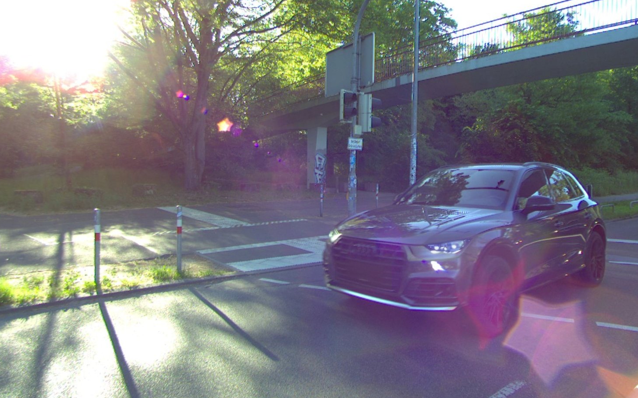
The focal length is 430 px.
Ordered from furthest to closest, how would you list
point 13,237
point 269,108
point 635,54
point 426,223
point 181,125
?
point 269,108, point 181,125, point 635,54, point 13,237, point 426,223

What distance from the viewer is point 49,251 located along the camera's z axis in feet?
24.6

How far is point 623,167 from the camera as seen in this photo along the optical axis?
35.3 meters

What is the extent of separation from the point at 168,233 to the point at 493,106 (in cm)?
2114

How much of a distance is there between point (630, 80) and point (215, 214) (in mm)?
49023

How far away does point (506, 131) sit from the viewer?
22.1 metres

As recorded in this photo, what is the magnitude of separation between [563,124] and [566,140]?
133 centimetres

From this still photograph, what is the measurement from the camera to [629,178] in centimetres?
3083

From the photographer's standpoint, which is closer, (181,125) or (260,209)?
(260,209)

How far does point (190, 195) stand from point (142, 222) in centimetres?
678

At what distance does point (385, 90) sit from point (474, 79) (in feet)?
14.0

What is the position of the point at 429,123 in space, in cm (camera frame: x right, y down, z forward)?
(889, -592, 3526)

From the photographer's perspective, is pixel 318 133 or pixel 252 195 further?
pixel 318 133

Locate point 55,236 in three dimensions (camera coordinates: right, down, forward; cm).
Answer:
(-549, 74, 888)

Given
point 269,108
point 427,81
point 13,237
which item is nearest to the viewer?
point 13,237

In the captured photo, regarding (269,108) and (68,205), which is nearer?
(68,205)

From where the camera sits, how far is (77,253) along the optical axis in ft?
24.2

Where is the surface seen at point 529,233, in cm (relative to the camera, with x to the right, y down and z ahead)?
(213, 33, 452)

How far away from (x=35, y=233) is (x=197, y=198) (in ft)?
25.9

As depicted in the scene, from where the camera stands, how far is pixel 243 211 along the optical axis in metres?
13.7

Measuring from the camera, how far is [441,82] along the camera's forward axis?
1911 centimetres

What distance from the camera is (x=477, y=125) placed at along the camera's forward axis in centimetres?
2167

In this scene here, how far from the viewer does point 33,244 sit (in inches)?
316
